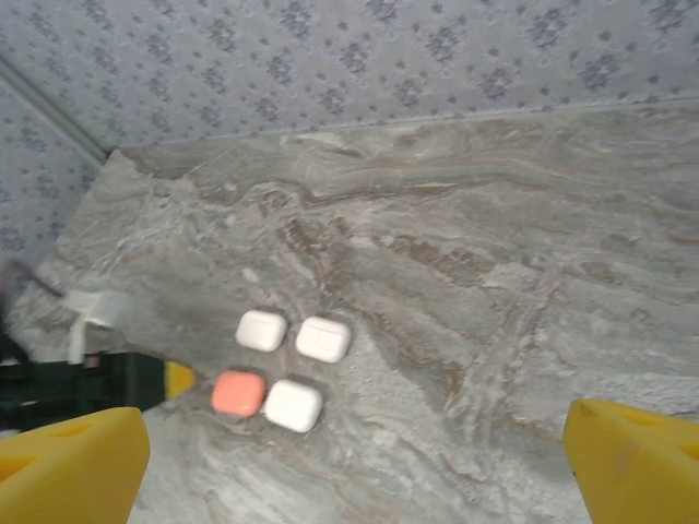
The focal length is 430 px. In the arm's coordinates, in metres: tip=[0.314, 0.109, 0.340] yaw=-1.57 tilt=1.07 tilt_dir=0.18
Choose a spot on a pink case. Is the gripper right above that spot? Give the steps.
Pink case: at (238, 393)
Going straight down, the gripper lands at: (482, 514)
Error right in the picture ~ -0.230 m
Error up in the picture ~ 0.120 m
Picture right, in the arm's axes = (cos(yaw), sin(yaw)) = (cos(-1.57), sin(-1.57)) = (0.001, -1.000)
Picture up, in the arm's axes = (-sin(yaw), cos(yaw)) = (1.000, 0.001)
Move = error right * picture right + error up * picture up = -0.230 * (0.001, -1.000) + 0.120 * (1.000, 0.001) = (0.120, 0.230) m
Target = tip + move = (0.314, 0.109) + (0.120, 0.230) = (0.434, 0.339) m
Distance to move = sqrt(0.120**2 + 0.230**2) = 0.259 m
Lined up (within 0.02 m)? 0.259 >= 0.02, so no
